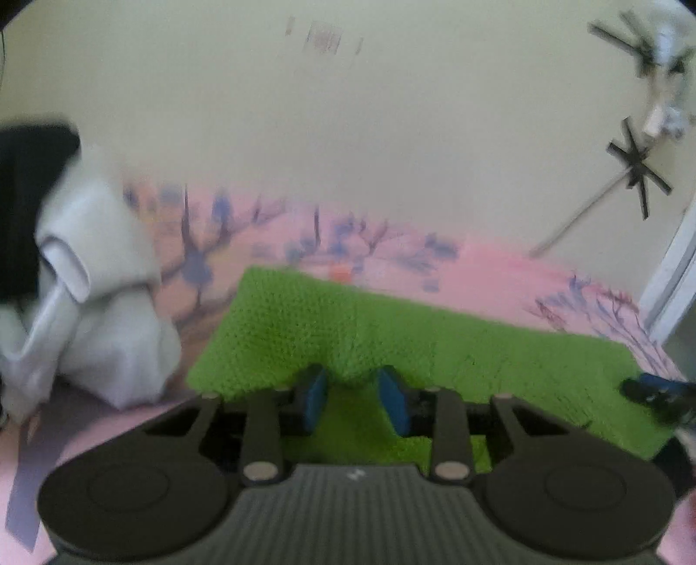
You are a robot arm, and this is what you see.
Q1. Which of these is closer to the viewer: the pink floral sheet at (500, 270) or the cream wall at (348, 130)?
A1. the cream wall

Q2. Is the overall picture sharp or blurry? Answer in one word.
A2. Blurry

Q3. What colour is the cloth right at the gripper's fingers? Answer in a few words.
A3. Green

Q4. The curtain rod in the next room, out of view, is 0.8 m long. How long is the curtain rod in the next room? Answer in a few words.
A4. 0.8 m

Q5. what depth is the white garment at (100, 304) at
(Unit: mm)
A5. approx. 135 mm

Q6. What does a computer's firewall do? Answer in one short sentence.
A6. It blocks unwanted network traffic.

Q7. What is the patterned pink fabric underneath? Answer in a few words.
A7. The cloth items

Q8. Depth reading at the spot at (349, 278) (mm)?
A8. approx. 329 mm

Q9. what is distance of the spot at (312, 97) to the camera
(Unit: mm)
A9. approx. 326 mm

